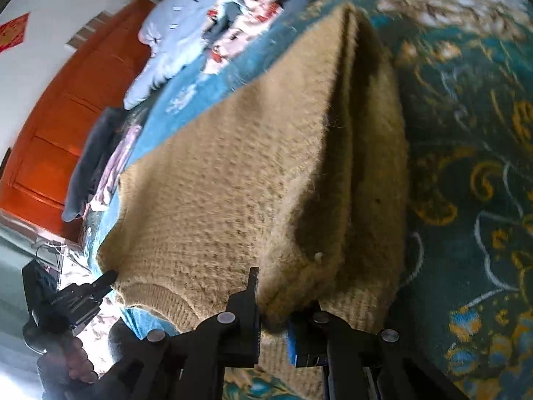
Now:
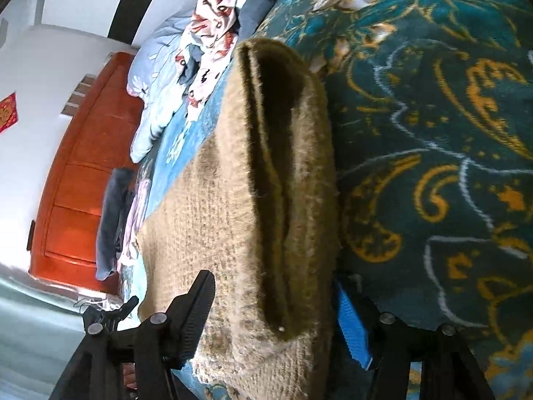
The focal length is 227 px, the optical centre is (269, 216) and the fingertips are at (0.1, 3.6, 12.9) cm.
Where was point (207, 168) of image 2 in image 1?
[248, 109]
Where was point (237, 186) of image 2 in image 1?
[304, 120]
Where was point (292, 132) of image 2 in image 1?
[368, 94]
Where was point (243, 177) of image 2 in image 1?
[317, 112]
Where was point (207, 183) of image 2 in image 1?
[247, 122]
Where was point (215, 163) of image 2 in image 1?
[258, 105]
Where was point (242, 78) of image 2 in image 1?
[340, 31]
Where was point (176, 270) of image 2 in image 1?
[173, 213]
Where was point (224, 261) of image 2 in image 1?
[264, 201]
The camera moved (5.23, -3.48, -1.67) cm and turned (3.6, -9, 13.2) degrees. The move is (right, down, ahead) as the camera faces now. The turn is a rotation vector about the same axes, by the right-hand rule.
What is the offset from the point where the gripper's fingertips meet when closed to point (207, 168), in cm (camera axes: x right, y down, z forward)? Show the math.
Same point in image 1: (248, 109)
Lens distortion: small
Without the rotation = (248, 109) rotated by (-3.6, 9, -13.2) degrees = (262, 130)
Parallax in x = 262 - 207 = 55 px
Pixels from centre = 262 - 269 = -7 px
Depth = (focal length · move right - pixels from centre · move ahead) / parallax = (227 · 5.23 - (-7) · (-1.67)) / 55 = (1187.21 - 11.69) / 55 = 1175.52 / 55 = 21.4 cm
Right of the camera ≈ -6.1 cm
Down from the camera ≈ -4.7 cm
Offset = (right, down, depth) - fingertips = (-6.1, -4.7, 21.4) - (0.1, 3.6, 12.9) = (-6.2, -8.3, 8.5) cm
Between the fingers? no
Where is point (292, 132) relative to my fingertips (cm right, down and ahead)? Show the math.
Same point in image 1: (368, 94)
Lens distortion: too large to triangulate
Depth ≈ 13.3 cm
Right of the camera ≈ 1.4 cm
Down from the camera ≈ -5.1 cm
Offset = (right, down, depth) - fingertips = (1.4, -5.1, 13.3) - (0.1, 3.6, 12.9) = (1.3, -8.7, 0.4) cm
Between the fingers? no
